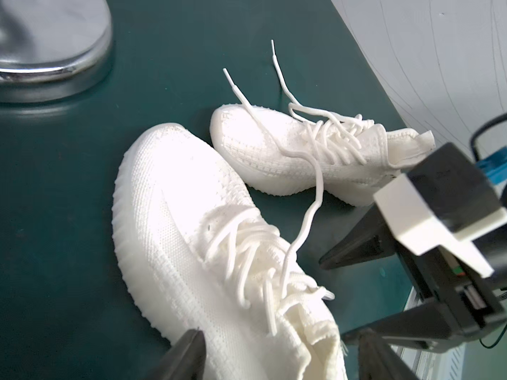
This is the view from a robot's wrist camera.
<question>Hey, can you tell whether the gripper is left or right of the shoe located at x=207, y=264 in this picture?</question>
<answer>Right.</answer>
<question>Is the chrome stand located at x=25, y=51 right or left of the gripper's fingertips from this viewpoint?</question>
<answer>Left.</answer>
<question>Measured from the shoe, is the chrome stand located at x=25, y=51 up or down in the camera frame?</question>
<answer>Up.</answer>
